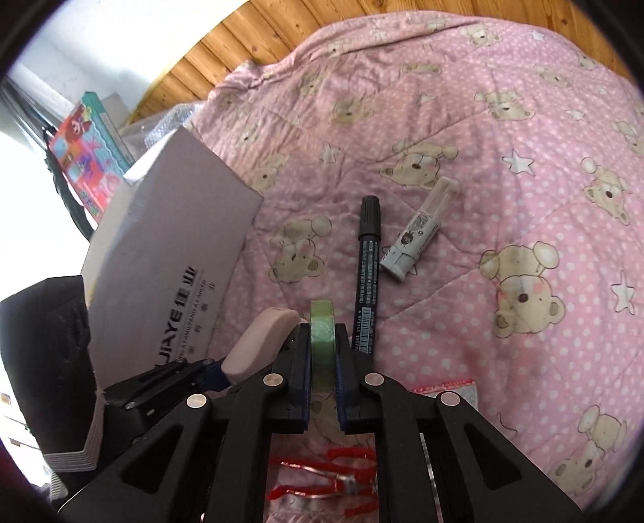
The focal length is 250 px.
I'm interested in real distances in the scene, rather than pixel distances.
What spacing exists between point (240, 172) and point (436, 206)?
25.8 centimetres

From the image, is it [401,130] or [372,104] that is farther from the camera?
[372,104]

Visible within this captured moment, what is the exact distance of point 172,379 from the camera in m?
0.12

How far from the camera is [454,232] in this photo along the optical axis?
0.14 metres

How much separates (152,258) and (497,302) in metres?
0.24

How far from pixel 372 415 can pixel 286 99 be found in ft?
1.34

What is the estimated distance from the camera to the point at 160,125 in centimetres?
53.9

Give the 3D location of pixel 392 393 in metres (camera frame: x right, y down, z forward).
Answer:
(0.024, 0.041, 0.071)

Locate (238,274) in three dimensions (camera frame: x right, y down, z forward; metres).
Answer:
(-0.076, 0.008, 0.228)

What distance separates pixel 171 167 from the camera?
0.17 meters

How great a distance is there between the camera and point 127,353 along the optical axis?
0.14 metres

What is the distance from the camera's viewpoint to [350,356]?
0.302ft

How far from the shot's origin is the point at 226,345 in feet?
0.65

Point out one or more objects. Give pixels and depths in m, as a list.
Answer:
- black marker (368, 274): 0.152 m
- red-and-white packet (468, 393): 0.094 m
- green tape roll (322, 334): 0.102 m
- small white tube (417, 233): 0.149 m
- pink bear-print quilt (502, 161): 0.138 m

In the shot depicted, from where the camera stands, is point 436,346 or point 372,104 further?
point 372,104

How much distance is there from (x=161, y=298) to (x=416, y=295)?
0.19m

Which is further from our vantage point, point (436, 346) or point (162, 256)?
point (162, 256)

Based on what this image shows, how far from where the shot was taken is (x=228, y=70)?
44.4 centimetres
